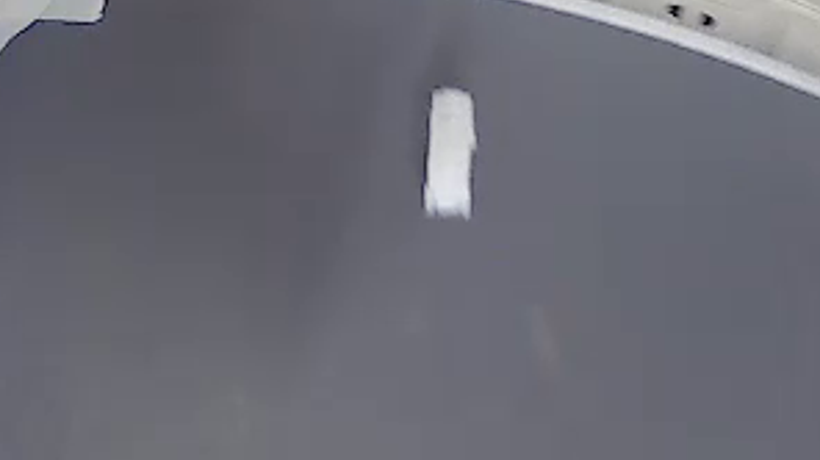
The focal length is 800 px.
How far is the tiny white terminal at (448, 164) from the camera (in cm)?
22.0
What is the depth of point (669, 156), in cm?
22.3
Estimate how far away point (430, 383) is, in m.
0.202
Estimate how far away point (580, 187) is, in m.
0.218
